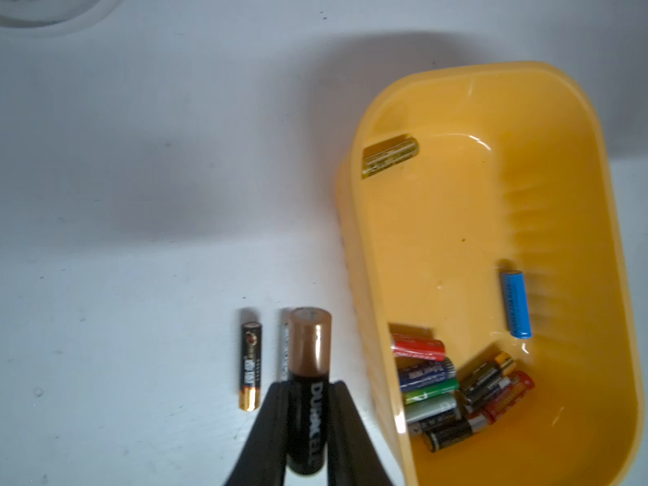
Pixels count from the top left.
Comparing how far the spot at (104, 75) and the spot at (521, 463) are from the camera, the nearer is the spot at (104, 75).
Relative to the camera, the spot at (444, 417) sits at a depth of 207 millimeters.
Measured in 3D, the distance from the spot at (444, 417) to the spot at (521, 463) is 52 millimeters.
